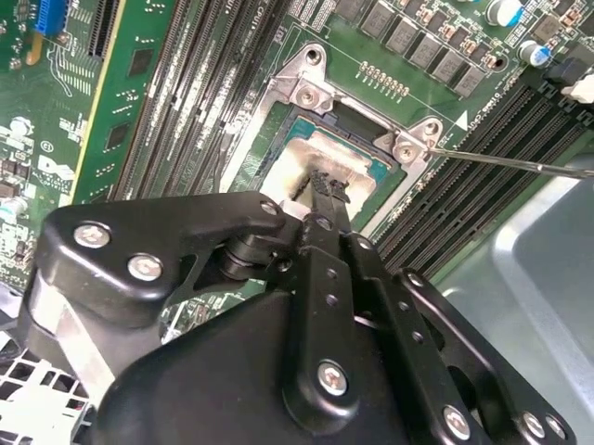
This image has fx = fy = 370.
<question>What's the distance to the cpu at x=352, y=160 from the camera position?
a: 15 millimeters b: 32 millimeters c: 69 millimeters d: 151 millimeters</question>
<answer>d</answer>
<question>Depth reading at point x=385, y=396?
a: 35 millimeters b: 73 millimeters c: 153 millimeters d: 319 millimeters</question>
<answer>b</answer>
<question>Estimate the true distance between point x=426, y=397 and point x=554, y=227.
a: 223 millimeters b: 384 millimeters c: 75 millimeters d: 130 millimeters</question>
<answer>d</answer>
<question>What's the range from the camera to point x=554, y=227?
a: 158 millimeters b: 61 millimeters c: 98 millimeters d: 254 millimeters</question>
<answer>a</answer>
